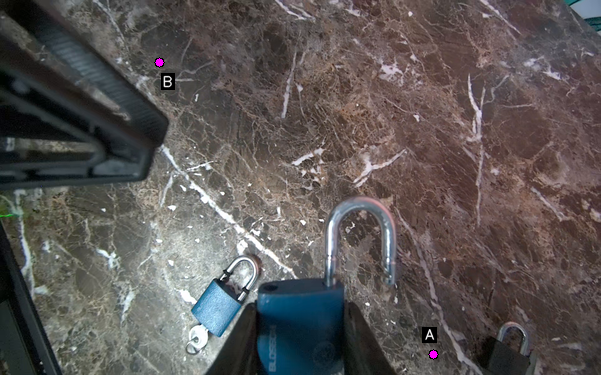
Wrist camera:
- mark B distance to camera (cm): 26.5
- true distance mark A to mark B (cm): 43.4
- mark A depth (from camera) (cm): 20.4
